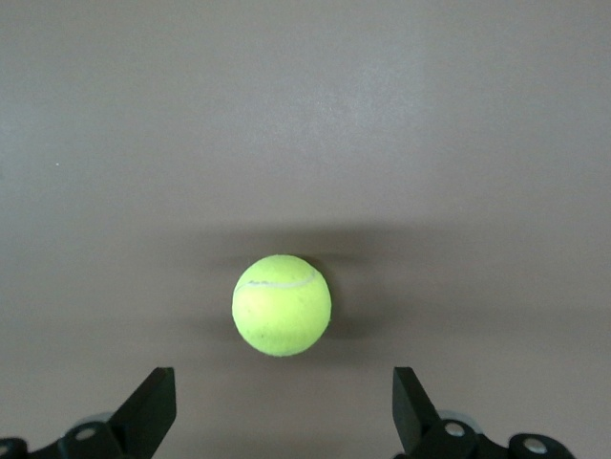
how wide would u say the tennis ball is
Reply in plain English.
About 6.7 cm, judging by the image.
